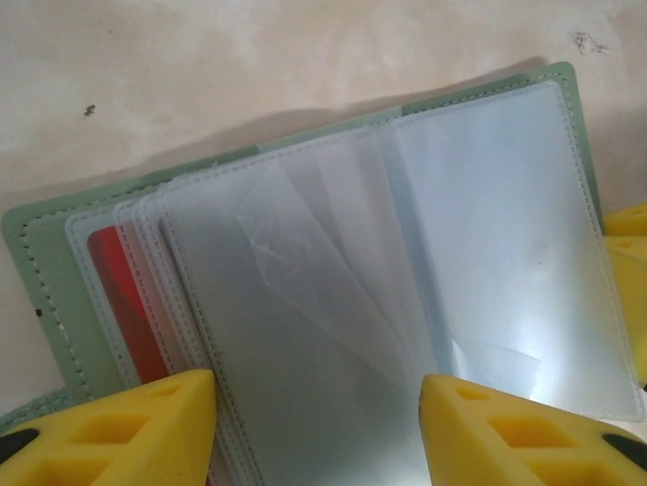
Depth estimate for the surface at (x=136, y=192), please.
9.4cm
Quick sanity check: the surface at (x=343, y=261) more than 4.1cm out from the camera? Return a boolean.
true
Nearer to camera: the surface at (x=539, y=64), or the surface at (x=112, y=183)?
the surface at (x=112, y=183)
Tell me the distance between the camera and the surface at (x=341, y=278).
10.3cm
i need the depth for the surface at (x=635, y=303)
10.7cm
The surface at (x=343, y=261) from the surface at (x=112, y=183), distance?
5.9cm
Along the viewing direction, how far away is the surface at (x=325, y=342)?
10.3cm
